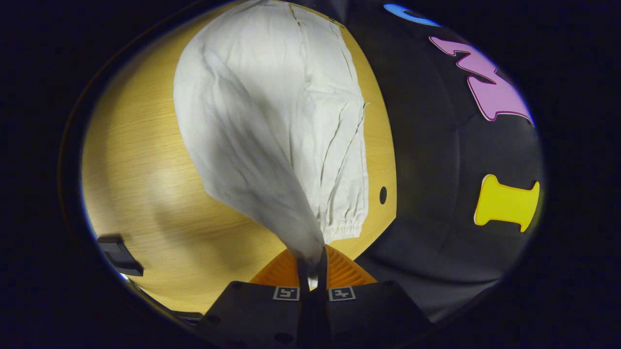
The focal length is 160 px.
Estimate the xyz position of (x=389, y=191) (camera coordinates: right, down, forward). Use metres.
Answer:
(0.246, 0.046, 0.442)

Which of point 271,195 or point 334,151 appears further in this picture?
point 334,151

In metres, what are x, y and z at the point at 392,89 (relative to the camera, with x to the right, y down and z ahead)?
(0.283, -0.351, 0.403)

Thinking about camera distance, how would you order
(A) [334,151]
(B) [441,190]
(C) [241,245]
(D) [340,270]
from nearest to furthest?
(D) [340,270] → (C) [241,245] → (A) [334,151] → (B) [441,190]

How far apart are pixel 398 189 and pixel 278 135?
474 mm

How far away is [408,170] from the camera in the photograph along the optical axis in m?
0.44

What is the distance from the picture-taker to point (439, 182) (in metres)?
0.36

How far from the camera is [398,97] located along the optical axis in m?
0.40

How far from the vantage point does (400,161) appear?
18.10 inches

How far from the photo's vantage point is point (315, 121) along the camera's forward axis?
0.715 feet

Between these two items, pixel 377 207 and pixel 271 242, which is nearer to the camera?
pixel 271 242

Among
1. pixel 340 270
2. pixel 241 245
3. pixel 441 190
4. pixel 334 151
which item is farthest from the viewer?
pixel 441 190

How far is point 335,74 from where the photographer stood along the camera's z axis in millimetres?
257

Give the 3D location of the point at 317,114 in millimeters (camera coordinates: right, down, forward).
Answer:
(9, -112, 222)

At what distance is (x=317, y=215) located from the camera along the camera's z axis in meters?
0.22

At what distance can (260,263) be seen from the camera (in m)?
0.17

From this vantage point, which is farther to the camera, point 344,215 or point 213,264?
point 344,215

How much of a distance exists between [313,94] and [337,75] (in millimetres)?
119

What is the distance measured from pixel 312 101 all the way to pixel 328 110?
0.04 m

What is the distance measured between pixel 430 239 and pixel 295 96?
62.1cm

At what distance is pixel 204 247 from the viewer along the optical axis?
124 millimetres

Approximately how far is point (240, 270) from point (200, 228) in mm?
80

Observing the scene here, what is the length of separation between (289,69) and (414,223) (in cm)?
61.2
